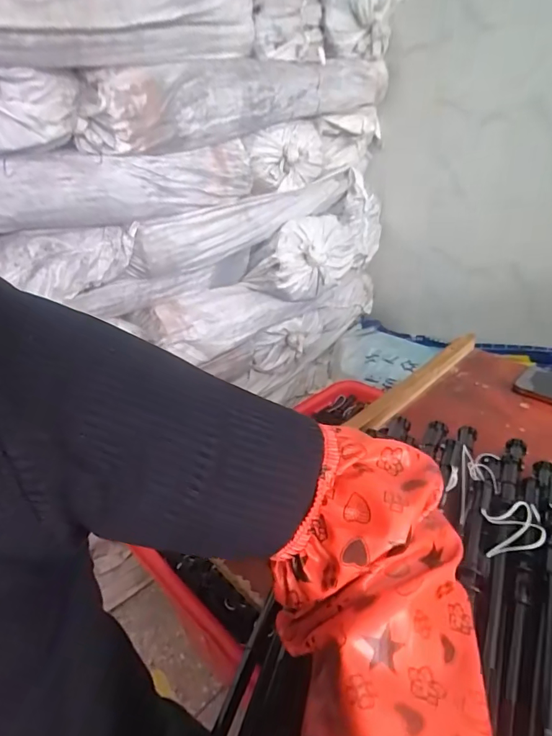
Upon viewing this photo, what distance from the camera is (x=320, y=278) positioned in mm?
1232

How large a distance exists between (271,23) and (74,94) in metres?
0.525

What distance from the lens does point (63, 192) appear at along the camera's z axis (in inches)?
32.58

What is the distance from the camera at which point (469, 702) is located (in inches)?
8.06

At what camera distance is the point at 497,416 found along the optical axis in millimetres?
597

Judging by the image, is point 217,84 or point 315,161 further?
point 315,161

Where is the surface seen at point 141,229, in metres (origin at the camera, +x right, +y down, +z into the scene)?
(-0.282, -0.291, 0.958)

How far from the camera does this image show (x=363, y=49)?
1.263 metres

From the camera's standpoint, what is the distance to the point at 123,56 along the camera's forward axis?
855 millimetres

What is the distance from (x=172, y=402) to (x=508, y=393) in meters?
0.557

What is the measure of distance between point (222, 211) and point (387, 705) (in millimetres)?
1034

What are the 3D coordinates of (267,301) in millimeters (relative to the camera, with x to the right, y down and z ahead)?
(-23, -184, 1256)

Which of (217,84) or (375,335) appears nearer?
(217,84)

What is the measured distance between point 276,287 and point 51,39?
2.175 feet

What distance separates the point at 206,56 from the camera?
37.04 inches

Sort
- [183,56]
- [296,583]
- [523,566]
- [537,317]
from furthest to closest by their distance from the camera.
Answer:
[537,317] → [183,56] → [523,566] → [296,583]

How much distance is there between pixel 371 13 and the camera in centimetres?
114.3

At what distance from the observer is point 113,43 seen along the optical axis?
83.9 cm

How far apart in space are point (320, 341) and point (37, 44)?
1.058 meters

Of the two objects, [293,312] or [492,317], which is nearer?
[293,312]

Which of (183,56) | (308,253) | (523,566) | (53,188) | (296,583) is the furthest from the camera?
(308,253)

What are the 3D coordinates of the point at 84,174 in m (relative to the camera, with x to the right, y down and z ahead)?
(-0.357, -0.359, 0.849)

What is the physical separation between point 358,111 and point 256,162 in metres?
0.406
